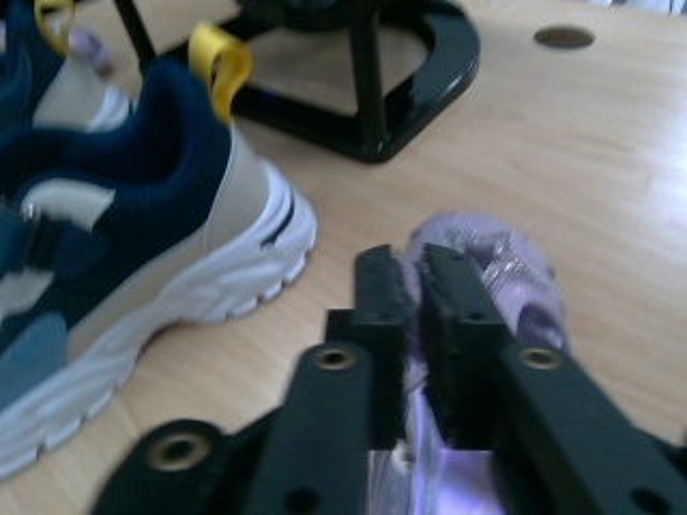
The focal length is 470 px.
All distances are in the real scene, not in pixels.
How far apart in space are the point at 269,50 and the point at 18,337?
1.137 ft

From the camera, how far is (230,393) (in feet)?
0.680

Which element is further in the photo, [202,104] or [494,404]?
[202,104]

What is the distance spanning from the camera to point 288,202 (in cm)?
23.6

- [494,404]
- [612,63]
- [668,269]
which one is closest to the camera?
[494,404]

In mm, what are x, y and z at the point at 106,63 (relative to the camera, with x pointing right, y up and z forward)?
(-230, 189, 464)

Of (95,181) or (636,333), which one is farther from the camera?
(636,333)

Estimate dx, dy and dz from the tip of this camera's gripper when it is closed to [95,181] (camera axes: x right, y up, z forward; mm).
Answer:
(-104, 34, 60)

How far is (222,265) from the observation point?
215 mm

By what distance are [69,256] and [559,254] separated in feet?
0.718

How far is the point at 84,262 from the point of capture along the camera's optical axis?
0.176 meters

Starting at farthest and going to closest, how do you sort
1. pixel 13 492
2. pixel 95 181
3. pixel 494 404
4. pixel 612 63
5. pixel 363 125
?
pixel 612 63 → pixel 363 125 → pixel 13 492 → pixel 95 181 → pixel 494 404

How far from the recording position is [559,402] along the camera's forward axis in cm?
5.9

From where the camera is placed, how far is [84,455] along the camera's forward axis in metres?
0.198

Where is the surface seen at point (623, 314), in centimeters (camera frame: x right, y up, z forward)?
(12.9, -2.6, 20.7)

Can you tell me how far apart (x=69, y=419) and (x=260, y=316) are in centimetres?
9.0

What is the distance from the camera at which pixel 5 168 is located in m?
0.191

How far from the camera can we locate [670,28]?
0.375 meters

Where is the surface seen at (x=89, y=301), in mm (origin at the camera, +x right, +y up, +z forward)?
(-98, -17, 185)

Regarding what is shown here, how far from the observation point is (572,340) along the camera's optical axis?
0.202 m

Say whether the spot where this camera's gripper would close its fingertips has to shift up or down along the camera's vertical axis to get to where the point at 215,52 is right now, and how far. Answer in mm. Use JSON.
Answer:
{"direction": "up", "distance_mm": 87}

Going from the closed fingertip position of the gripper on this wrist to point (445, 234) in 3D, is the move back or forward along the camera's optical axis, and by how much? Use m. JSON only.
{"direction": "forward", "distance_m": 0.083}

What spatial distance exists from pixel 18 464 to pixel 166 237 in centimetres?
11.0

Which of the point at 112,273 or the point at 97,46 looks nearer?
the point at 112,273

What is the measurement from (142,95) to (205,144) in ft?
0.154

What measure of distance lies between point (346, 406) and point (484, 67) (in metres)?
0.373

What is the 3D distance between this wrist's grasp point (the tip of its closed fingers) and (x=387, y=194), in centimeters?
17.8
